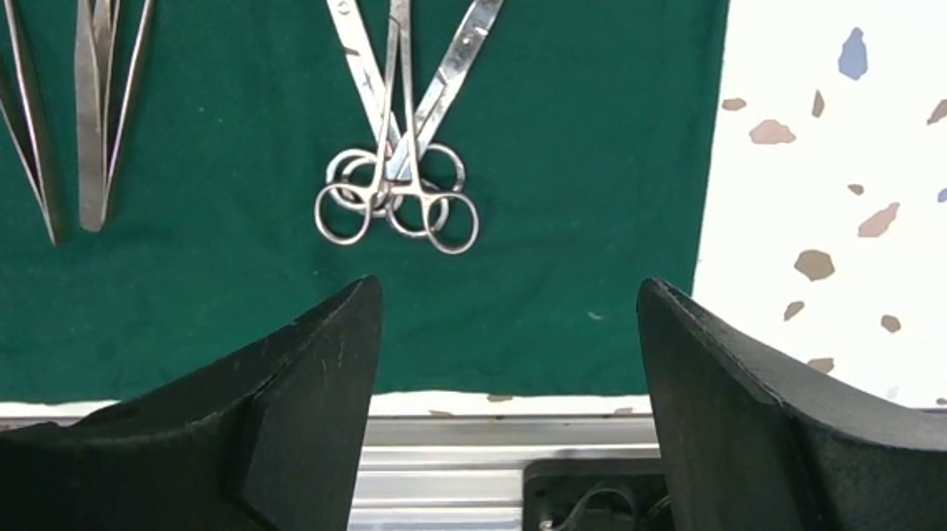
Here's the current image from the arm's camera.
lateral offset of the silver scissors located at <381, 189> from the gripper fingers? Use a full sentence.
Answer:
Centering the tool tip on the silver scissors located at <381, 189> calls for a sideways translation of 56 millimetres to the left.
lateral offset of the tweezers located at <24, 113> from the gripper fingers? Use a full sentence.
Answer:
Centering the tool tip on the tweezers located at <24, 113> calls for a sideways translation of 200 millimetres to the left.
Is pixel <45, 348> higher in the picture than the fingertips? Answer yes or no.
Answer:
No.
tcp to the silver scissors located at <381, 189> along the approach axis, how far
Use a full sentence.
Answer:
The axial distance from the jaws to the silver scissors located at <381, 189> is 106 millimetres.
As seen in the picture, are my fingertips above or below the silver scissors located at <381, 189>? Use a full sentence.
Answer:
In the picture, the fingertips are below the silver scissors located at <381, 189>.
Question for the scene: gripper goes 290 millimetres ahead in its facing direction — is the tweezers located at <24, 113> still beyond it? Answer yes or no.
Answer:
No.
